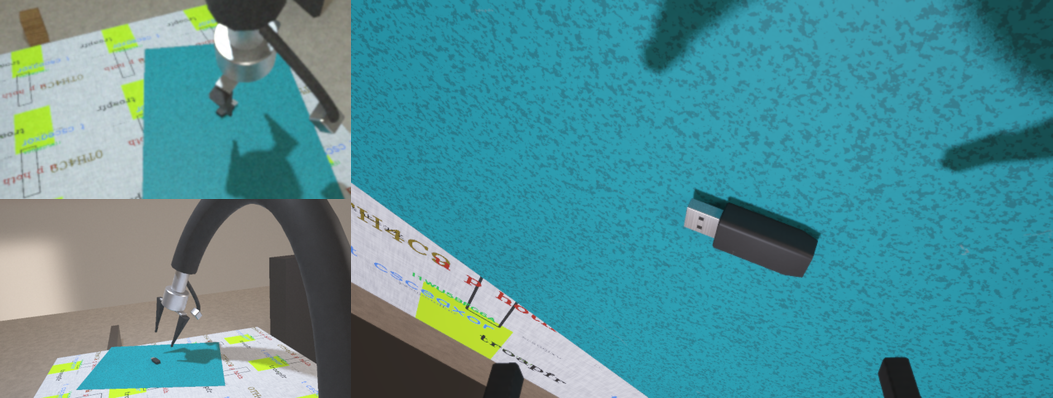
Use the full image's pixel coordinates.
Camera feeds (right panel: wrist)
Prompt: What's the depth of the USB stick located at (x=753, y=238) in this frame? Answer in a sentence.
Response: It's roughly 18.6 centimeters from the lens.

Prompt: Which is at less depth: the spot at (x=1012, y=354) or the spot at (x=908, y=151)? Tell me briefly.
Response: The spot at (x=908, y=151).

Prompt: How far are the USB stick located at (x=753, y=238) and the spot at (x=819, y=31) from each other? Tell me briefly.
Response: Estimated: 7.5 centimeters.

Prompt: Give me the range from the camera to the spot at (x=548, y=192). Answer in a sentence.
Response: That's 23.1 centimeters.

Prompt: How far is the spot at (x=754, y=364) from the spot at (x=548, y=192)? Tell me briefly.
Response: Looks like 13.5 centimeters.

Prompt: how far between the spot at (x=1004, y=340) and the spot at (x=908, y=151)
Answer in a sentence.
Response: They're about 9.2 centimeters apart.

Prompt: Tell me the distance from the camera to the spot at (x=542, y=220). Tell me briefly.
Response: 25.1 centimeters from the camera.

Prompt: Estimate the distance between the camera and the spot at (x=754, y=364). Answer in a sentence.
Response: I'd say 28.5 centimeters.

